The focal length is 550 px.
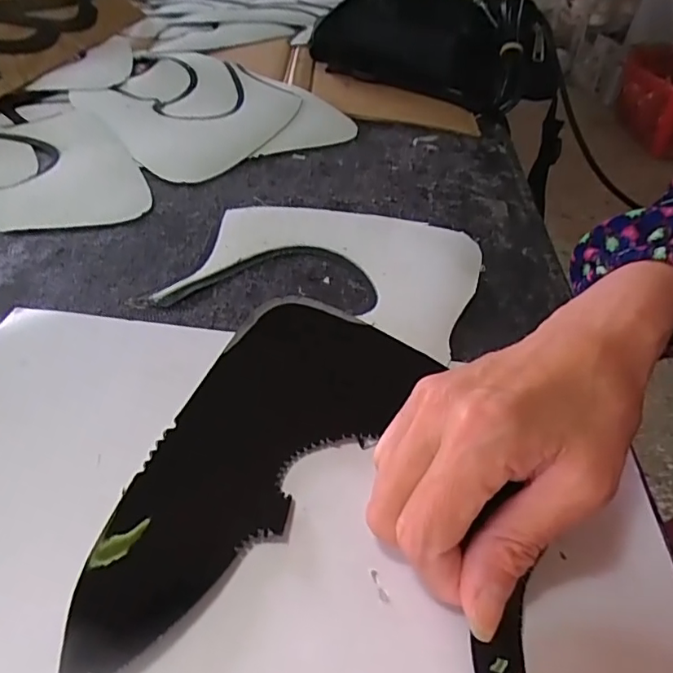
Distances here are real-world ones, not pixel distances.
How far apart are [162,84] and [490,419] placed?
0.47m

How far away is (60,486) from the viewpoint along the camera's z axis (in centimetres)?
22.2

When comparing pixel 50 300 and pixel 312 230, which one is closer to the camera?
pixel 50 300

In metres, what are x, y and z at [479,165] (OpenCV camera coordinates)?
(0.124, -0.149, 0.477)

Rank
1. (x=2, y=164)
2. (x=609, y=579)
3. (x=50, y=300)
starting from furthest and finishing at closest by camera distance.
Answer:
1. (x=2, y=164)
2. (x=50, y=300)
3. (x=609, y=579)

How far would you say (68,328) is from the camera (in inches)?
11.17

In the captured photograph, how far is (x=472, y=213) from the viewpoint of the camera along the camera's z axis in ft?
1.35

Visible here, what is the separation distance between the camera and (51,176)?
399mm

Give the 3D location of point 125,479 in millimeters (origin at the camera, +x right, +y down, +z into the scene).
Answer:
(-85, 58, 222)

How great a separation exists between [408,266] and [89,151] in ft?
0.90

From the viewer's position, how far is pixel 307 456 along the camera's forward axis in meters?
0.24

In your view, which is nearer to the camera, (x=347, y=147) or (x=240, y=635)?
(x=240, y=635)

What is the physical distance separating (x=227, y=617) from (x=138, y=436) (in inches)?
3.43

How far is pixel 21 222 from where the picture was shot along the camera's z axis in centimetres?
35.2

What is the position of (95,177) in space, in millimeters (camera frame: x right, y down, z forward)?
(-178, -118, 405)

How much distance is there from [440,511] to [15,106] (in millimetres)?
512

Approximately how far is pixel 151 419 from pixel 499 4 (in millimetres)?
573

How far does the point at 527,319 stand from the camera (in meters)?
0.32

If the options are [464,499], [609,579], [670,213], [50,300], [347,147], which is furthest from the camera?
[347,147]

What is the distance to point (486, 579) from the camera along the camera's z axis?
0.589 ft

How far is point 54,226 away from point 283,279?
156mm

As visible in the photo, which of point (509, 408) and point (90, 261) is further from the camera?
point (90, 261)

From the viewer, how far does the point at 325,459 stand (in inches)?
9.33
